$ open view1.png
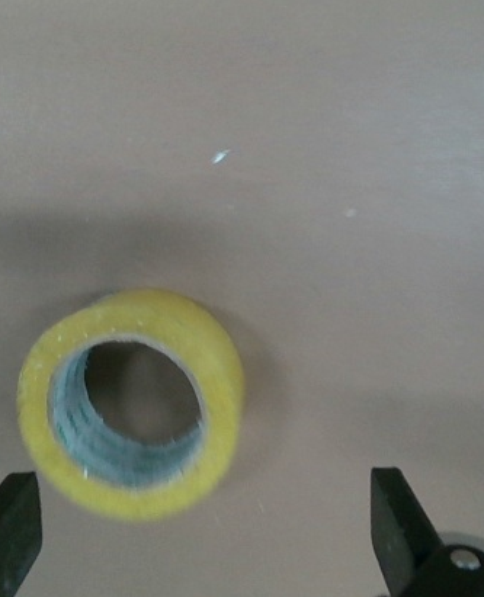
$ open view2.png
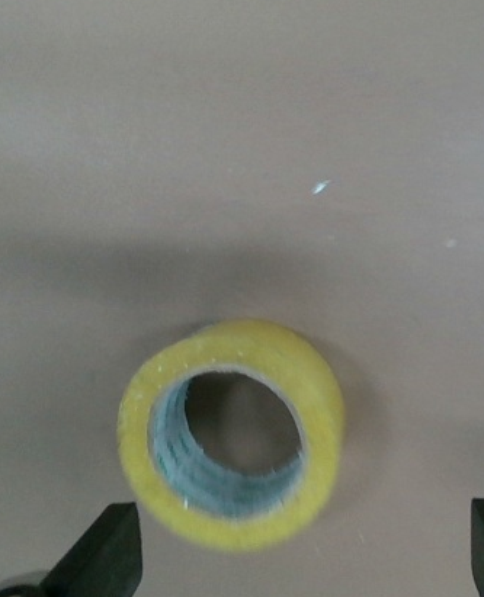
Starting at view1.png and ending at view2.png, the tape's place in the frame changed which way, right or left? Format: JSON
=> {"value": "right"}
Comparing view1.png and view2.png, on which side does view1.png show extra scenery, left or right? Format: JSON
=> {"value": "right"}
